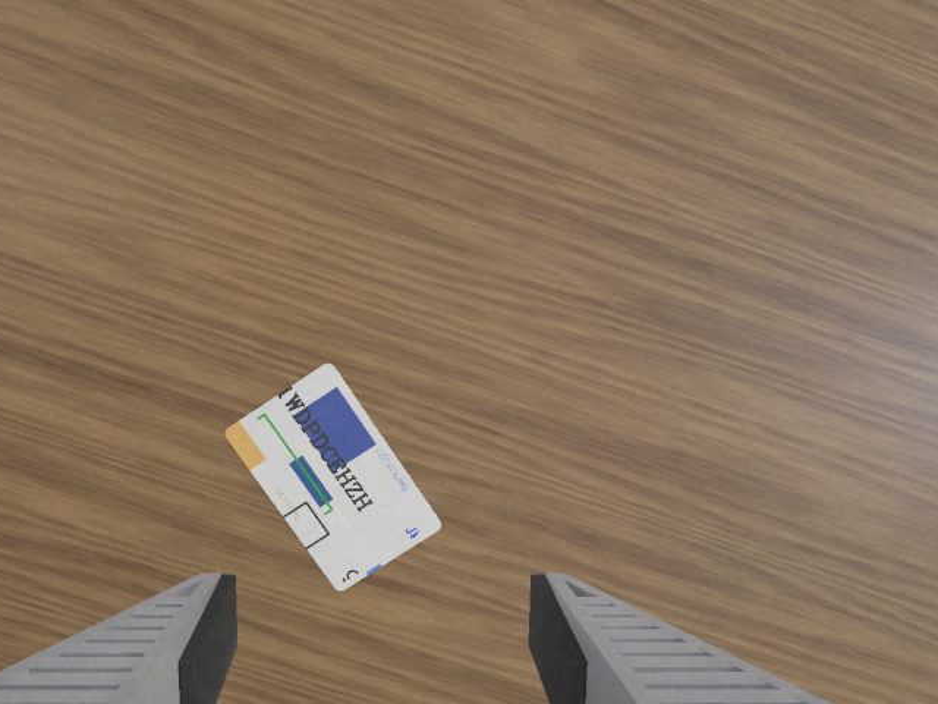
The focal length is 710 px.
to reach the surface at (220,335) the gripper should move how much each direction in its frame 2.6 in to the left, 1.1 in up, 6.7 in forward
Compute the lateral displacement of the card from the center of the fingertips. 0.8 in to the left
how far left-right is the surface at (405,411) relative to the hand 0.3 in to the right
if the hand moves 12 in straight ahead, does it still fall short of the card nope
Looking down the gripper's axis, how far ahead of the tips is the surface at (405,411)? 6.8 in
